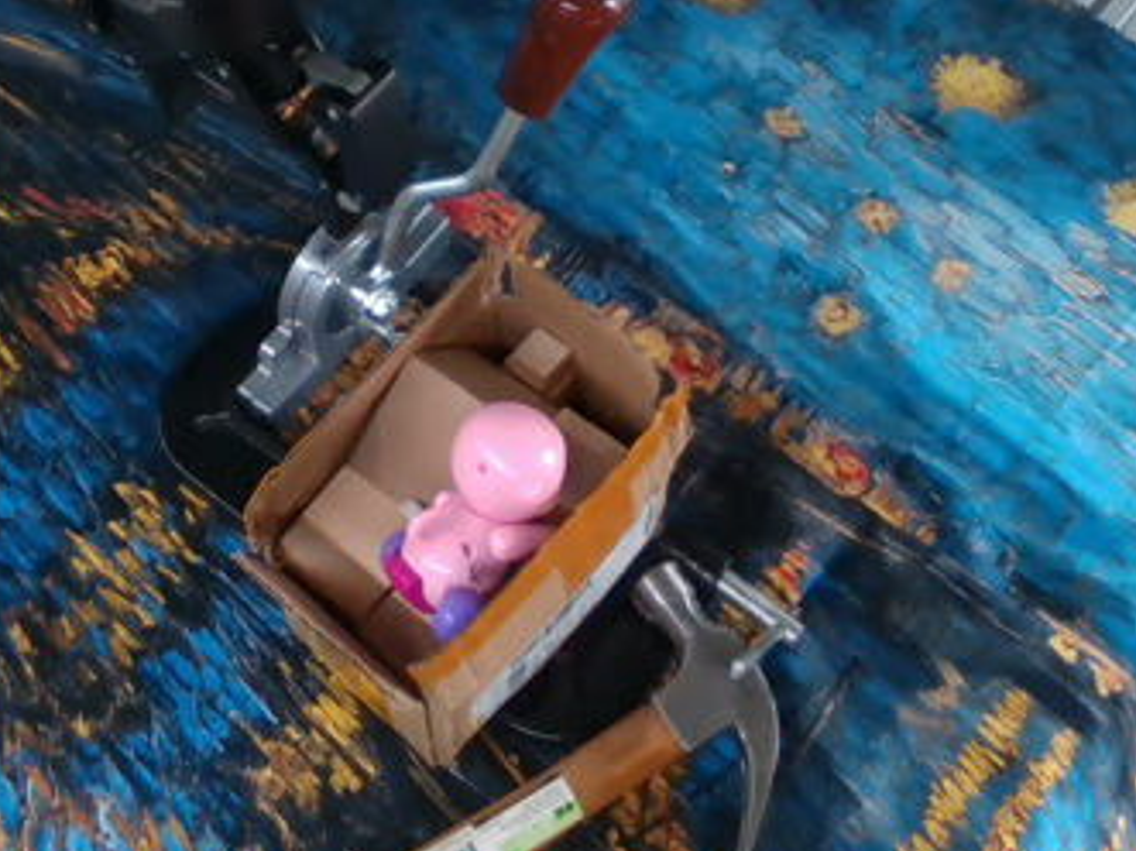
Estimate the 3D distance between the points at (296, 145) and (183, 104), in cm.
10.2
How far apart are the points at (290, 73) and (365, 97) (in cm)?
2.9
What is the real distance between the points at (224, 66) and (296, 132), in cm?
3.6
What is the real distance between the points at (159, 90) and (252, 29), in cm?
12.4
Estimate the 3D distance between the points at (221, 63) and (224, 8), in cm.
4.7
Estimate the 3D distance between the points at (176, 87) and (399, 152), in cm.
12.2
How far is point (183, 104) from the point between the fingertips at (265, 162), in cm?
4.3
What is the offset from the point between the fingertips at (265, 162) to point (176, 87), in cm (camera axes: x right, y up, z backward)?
-3.5, 3.0, 0.5
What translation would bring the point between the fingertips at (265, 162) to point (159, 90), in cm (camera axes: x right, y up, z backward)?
-4.0, 2.8, 1.3
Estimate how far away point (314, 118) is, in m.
0.582
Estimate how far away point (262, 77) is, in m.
0.562
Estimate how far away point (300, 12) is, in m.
0.540
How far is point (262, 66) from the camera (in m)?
0.556
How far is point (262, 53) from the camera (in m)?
0.548
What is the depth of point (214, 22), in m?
0.520
